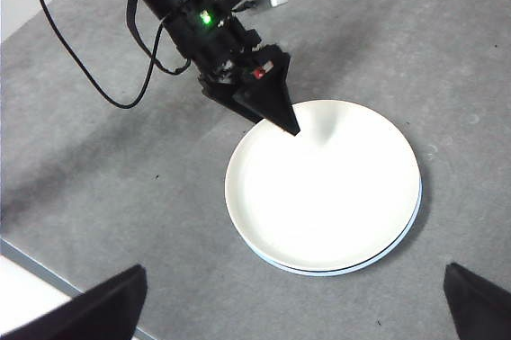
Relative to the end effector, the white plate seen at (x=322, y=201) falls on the right.
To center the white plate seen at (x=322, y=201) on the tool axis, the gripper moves 1.2 inches to the right and 4.3 inches down.
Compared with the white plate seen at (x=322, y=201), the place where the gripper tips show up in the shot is lower.
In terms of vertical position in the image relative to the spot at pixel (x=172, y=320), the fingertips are further up.
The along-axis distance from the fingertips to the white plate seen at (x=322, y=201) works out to 11.7 inches.
